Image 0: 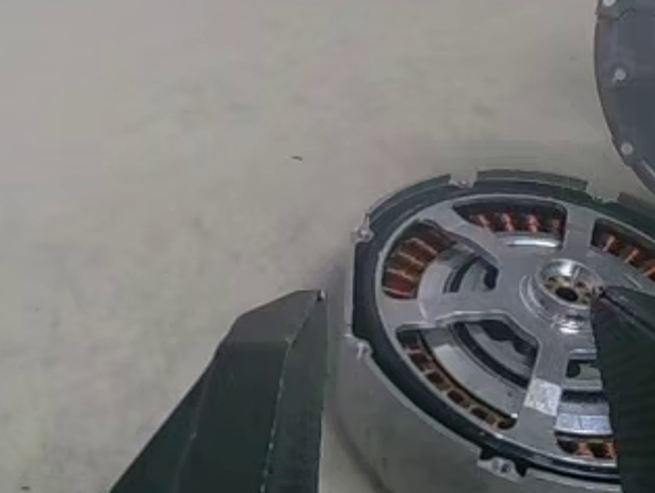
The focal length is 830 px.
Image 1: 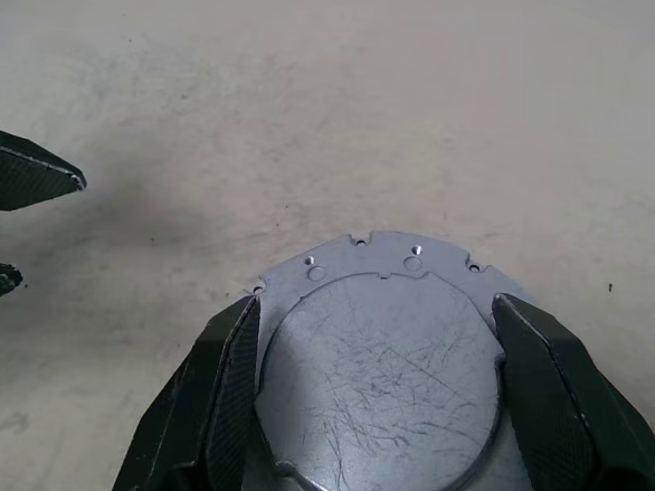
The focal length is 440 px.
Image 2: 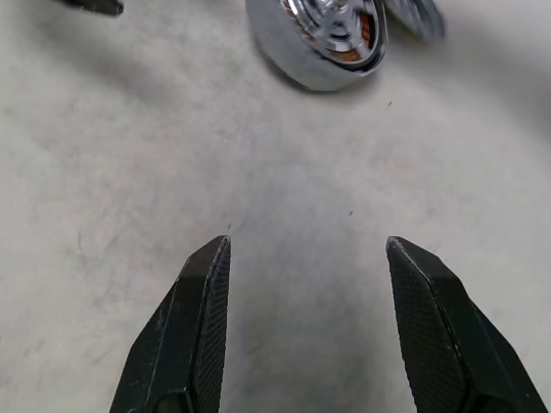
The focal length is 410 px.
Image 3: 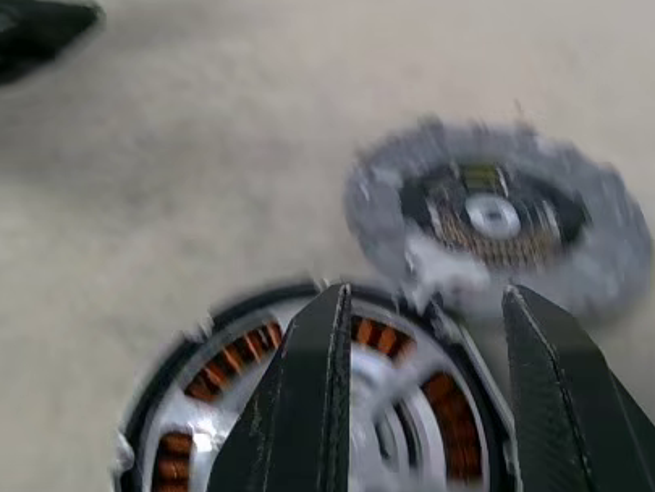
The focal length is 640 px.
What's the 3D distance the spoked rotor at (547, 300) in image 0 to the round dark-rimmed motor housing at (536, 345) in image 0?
My estimate is 1.3 cm.
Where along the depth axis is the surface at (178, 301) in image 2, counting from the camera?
Its depth is about 7.6 cm.
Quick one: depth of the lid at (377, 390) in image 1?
Its depth is about 9.3 cm.
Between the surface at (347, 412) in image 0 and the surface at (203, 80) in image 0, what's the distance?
Close to 13.9 cm.
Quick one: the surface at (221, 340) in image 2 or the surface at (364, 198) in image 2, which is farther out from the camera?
That would be the surface at (364, 198) in image 2.
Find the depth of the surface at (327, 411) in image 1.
9.2 cm.
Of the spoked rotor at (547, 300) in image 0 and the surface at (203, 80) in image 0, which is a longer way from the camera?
The surface at (203, 80) in image 0 is the farther one.
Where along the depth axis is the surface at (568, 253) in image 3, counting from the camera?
The surface at (568, 253) in image 3 sits about 16.9 cm away.
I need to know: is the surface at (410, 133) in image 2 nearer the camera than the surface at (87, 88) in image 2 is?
No
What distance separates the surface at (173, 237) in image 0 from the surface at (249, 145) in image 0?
It comes to 4.4 cm.
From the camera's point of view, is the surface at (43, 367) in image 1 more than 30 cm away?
No
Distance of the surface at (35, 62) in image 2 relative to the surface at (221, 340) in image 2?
My estimate is 16.0 cm.
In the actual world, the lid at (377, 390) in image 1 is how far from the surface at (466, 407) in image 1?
That's roughly 1.8 cm.
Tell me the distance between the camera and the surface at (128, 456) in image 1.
Roughly 6.3 cm.
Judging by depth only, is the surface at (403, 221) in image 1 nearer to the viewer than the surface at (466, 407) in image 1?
No
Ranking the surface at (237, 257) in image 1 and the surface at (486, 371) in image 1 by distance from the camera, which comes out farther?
The surface at (237, 257) in image 1, it's more distant.
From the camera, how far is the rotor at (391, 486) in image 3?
The camera is 13.1 cm from the rotor at (391, 486) in image 3.
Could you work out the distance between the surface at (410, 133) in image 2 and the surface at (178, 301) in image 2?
It comes to 22.1 cm.
